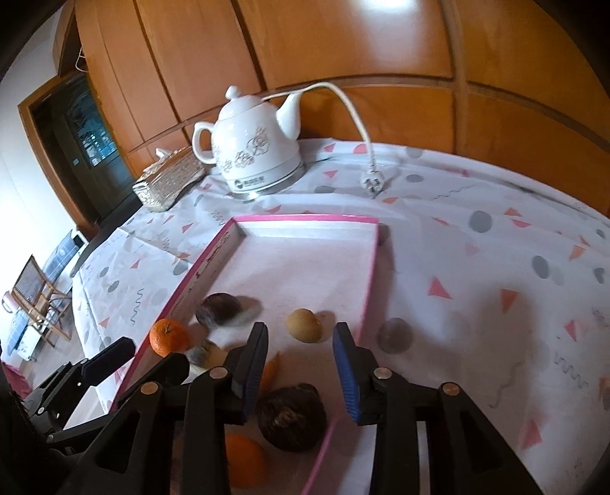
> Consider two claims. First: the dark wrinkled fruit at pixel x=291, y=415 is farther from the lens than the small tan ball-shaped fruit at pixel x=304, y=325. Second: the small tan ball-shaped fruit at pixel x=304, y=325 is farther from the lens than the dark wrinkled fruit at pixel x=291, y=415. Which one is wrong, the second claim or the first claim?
The first claim.
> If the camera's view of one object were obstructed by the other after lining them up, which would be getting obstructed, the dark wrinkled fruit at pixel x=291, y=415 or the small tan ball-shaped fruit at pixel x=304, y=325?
The small tan ball-shaped fruit.
